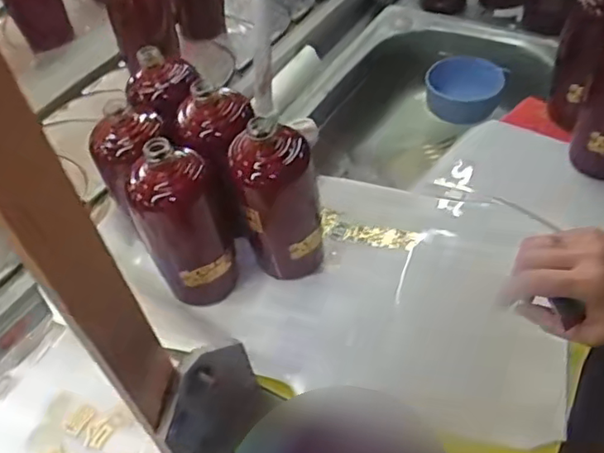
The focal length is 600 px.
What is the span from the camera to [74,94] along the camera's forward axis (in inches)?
35.07

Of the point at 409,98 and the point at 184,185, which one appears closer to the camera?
the point at 184,185

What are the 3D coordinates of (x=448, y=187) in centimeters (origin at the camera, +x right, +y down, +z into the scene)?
(17.8, -4.8, 73.7)

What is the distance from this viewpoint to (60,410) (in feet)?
1.89

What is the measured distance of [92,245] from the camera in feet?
1.10

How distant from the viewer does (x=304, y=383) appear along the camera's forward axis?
0.61 m

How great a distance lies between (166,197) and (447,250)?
0.979ft

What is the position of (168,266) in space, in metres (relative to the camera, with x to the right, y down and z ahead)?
(-0.139, 0.042, 0.630)

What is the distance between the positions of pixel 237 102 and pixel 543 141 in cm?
41.5

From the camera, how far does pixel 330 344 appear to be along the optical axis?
0.62 metres

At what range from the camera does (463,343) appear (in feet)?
1.98

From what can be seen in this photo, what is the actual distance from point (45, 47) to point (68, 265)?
82.0 cm

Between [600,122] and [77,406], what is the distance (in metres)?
0.63

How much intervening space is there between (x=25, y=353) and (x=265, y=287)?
25.5cm

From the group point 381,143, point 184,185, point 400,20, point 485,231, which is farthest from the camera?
point 400,20

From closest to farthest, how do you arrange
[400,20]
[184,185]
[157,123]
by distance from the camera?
[184,185], [157,123], [400,20]

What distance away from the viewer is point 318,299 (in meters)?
0.64

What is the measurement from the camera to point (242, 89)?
0.93 meters

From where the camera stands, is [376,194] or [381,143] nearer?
[376,194]

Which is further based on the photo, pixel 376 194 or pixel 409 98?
pixel 409 98

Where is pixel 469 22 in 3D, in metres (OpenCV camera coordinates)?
(0.280, -0.341, 1.011)

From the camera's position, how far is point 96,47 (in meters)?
1.02

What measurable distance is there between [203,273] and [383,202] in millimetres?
249
